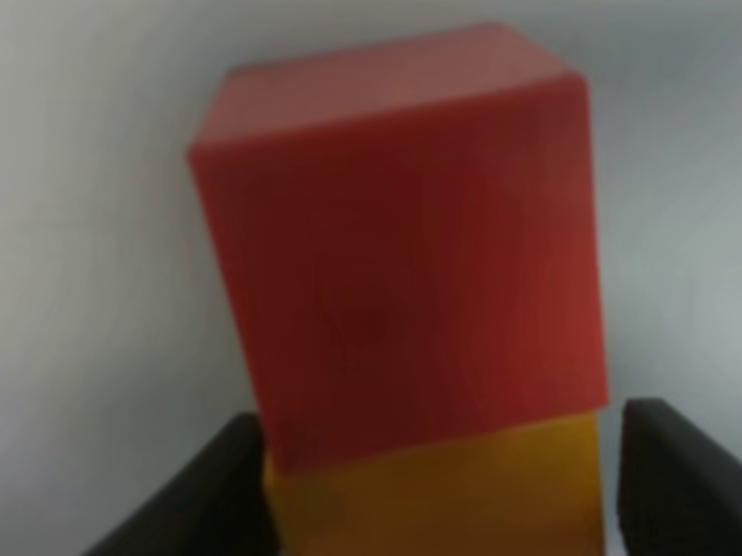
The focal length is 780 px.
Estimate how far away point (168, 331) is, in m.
0.124
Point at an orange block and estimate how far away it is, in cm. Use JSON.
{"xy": [433, 485], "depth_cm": 10.4}
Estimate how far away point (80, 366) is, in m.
0.124
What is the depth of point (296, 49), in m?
0.109
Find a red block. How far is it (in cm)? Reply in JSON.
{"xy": [402, 247], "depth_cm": 8.6}
